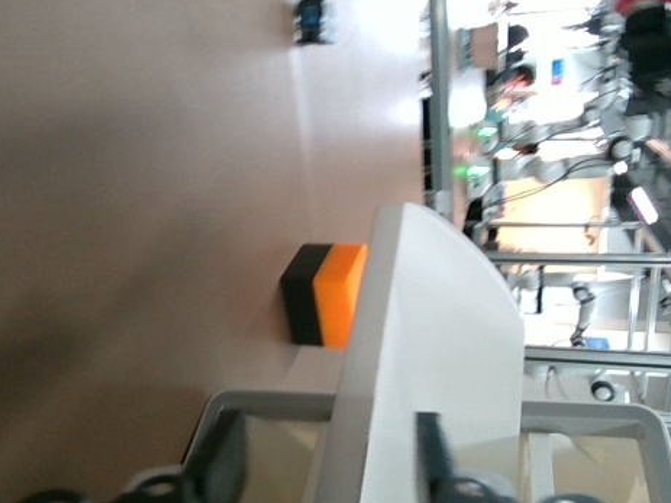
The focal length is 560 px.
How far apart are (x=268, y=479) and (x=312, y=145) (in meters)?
0.331

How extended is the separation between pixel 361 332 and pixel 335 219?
1.575ft

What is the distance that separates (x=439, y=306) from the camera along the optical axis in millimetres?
226

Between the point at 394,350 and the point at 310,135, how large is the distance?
41.7 cm

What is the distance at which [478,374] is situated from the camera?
23.9cm

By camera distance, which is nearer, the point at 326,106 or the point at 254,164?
the point at 254,164

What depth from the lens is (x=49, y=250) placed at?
0.846ft

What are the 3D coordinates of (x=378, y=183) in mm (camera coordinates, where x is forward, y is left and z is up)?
(893, -70, 109)

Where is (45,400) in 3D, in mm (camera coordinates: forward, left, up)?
(256, 129, -67)

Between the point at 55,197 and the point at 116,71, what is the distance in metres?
0.080

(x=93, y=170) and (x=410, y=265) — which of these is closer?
(x=410, y=265)

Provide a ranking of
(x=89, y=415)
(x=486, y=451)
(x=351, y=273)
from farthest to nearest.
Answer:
(x=351, y=273) → (x=89, y=415) → (x=486, y=451)

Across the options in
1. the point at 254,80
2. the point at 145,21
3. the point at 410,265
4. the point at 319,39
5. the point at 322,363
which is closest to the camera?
the point at 410,265

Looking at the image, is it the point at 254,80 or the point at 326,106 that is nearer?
the point at 254,80

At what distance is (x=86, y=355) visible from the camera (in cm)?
28.1

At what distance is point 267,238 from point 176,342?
0.150 meters

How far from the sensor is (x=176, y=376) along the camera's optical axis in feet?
1.166

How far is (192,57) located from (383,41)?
605 mm

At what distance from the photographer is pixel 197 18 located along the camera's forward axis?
370 millimetres

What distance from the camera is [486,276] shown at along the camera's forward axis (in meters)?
0.253

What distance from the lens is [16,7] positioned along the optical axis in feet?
0.782

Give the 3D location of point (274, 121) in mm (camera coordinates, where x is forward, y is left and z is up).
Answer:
(495, 53, 114)

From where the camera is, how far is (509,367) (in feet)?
0.837
